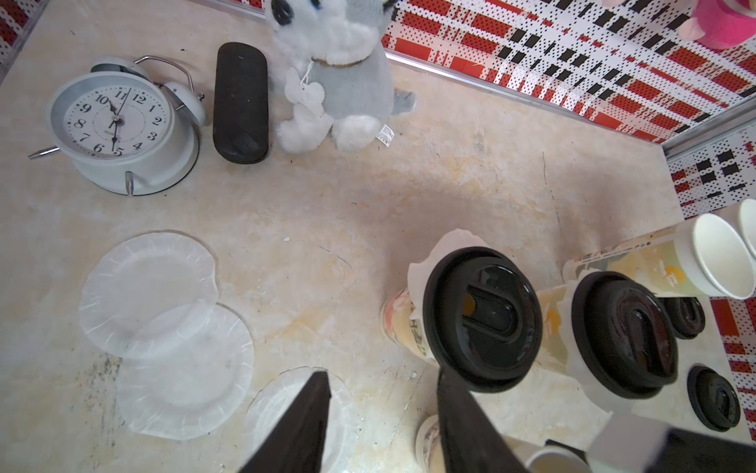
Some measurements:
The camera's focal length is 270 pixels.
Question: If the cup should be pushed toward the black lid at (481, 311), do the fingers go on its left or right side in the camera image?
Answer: right

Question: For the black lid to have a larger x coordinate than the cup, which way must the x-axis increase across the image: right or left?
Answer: left

